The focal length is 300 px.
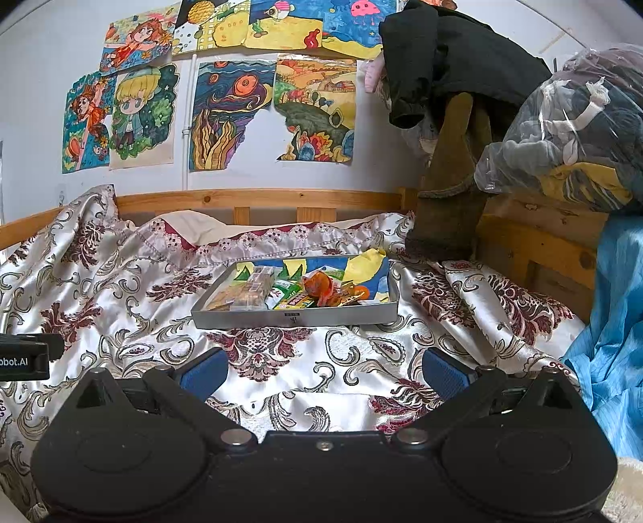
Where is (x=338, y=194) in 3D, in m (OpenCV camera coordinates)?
(0.039, -0.253, 0.892)

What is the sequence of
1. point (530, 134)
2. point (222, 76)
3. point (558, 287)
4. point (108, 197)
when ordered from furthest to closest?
1. point (222, 76)
2. point (108, 197)
3. point (558, 287)
4. point (530, 134)

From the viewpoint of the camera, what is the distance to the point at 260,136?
860mm

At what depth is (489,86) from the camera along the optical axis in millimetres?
432

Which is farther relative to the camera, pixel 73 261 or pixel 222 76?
pixel 222 76

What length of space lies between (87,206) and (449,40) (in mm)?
973

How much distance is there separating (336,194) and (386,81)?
14.65 inches

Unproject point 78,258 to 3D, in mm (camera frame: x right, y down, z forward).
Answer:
(-592, -47, 542)

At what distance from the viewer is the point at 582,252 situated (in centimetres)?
33.0

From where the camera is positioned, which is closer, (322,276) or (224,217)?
(322,276)

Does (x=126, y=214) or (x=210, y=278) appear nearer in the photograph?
(x=210, y=278)

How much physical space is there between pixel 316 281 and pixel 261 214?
44.3 cm

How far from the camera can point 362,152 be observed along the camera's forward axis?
916mm

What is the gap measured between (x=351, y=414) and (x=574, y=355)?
27.0cm

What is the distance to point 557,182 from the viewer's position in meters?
0.301

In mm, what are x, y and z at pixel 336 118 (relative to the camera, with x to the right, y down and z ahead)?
(36, -510, 868)

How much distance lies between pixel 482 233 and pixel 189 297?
0.642 metres

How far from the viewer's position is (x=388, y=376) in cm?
37.2

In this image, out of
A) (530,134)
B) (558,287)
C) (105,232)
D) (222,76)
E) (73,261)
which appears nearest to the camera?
(530,134)

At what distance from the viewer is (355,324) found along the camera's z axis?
479mm

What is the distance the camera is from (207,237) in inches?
31.91

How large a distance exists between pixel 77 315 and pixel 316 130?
832mm

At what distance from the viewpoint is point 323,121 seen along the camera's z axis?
2.845ft
